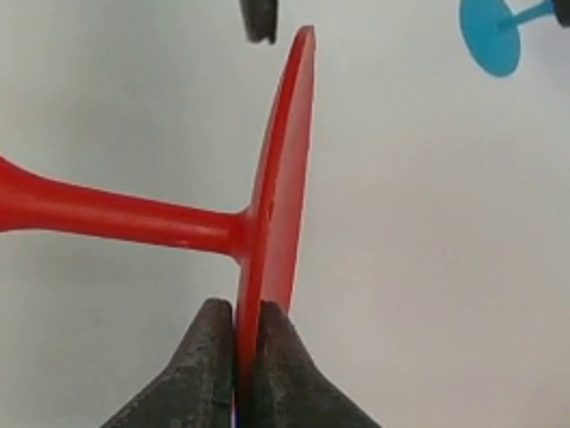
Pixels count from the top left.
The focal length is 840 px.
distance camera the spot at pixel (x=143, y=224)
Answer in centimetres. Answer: 14.6 centimetres.
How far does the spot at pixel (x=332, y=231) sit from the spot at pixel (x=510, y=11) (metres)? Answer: 0.291 metres.
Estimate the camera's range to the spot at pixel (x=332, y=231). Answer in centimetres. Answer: 51.0 centimetres.
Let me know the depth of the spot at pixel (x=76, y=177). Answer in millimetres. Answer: 406 millimetres.
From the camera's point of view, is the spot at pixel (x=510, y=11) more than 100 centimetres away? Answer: No.
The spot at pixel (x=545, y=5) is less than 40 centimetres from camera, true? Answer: No.
